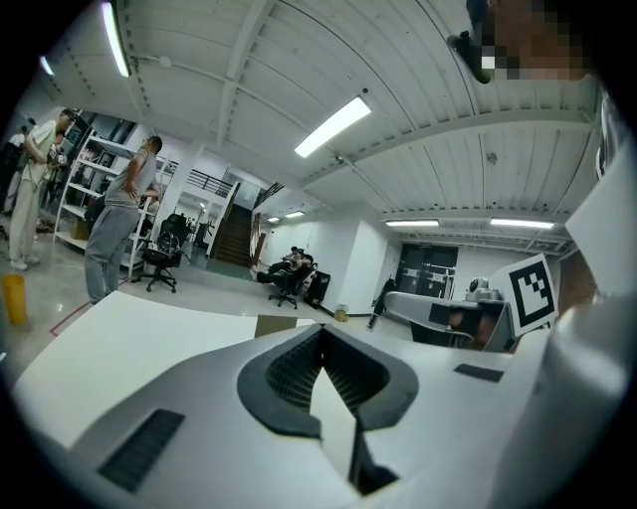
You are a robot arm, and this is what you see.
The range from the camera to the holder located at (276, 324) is twenty-six centimetres.
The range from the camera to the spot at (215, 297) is two hundred twenty centimetres.
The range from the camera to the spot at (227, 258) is four hundred forty-two centimetres.
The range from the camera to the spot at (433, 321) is twelve centimetres.
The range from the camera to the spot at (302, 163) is two hundred seventy centimetres.
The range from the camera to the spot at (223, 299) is two hundred twenty-six centimetres.
